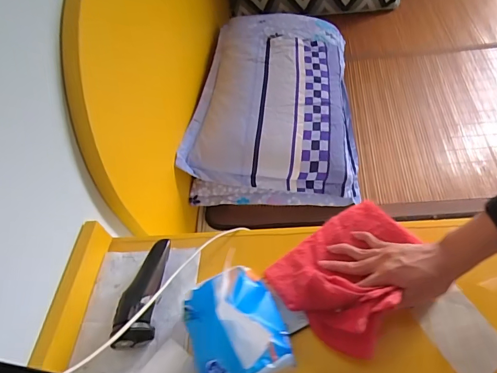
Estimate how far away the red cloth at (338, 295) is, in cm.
49.1
